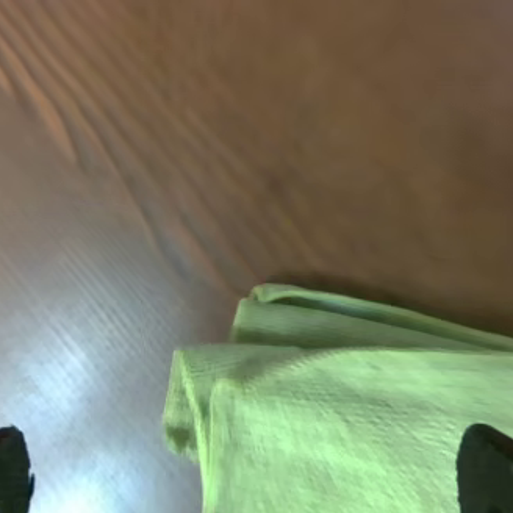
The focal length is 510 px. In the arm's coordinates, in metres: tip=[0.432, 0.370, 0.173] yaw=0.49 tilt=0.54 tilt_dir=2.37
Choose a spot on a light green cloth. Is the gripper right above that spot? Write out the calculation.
Light green cloth: at (322, 412)
Going straight down, the gripper lands at: (289, 384)
Error right in the picture ~ 0.014 m
Error up in the picture ~ -0.012 m
Picture right, in the arm's axes = (cos(yaw), sin(yaw)) = (cos(0.49), sin(0.49)) = (0.882, 0.471)
Picture up, in the arm's axes = (-sin(yaw), cos(yaw)) = (-0.471, 0.882)
Move = error right * picture right + error up * picture up = 0.014 * (0.882, 0.471) + (-0.012) * (-0.471, 0.882) = (0.018, -0.004) m
New position = tip + move = (0.432, 0.370) + (0.018, -0.004) = (0.450, 0.366) m
Distance to move = sqrt(0.018**2 + (-0.004)**2) = 0.018 m
Lined up (within 0.02 m)? 0.018 < 0.02, so yes
